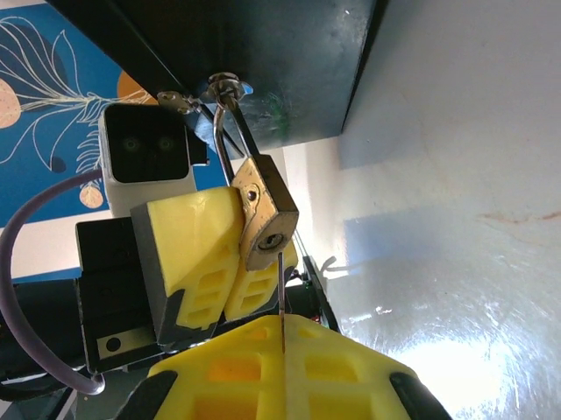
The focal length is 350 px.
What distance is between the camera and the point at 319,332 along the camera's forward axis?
0.080 meters

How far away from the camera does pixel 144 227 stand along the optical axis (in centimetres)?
12.7

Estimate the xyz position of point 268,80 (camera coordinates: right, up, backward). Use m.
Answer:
(-0.004, 0.054, -0.142)

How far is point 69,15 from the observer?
0.290ft

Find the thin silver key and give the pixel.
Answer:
(281, 288)

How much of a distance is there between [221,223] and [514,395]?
10.2cm

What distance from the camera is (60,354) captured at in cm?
19.6

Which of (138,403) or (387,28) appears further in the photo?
(387,28)

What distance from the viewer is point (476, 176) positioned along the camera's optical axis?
102mm

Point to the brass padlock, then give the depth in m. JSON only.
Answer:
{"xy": [266, 220], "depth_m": 0.104}

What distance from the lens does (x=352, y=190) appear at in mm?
241

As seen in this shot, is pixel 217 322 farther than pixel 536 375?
Yes

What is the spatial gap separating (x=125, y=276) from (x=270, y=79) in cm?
11.0

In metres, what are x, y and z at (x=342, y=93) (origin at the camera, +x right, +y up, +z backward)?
(0.032, 0.059, -0.173)

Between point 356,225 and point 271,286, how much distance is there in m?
0.123

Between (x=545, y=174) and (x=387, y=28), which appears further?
(x=387, y=28)

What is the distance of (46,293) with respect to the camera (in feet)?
0.668

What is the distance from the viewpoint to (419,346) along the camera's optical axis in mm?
168

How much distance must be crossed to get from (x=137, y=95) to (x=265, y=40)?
679 mm
